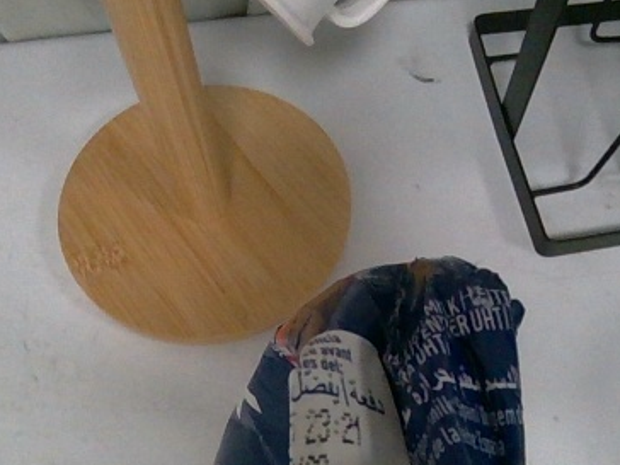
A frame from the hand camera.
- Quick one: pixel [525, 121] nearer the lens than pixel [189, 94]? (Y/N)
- N
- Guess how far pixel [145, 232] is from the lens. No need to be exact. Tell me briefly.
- The camera sees pixel [145, 232] at a depth of 0.29 m.
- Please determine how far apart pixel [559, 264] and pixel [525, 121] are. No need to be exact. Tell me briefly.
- The vector from pixel [559, 264] to pixel [525, 121] has a length of 0.07 m.
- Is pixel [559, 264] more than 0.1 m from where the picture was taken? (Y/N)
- Y
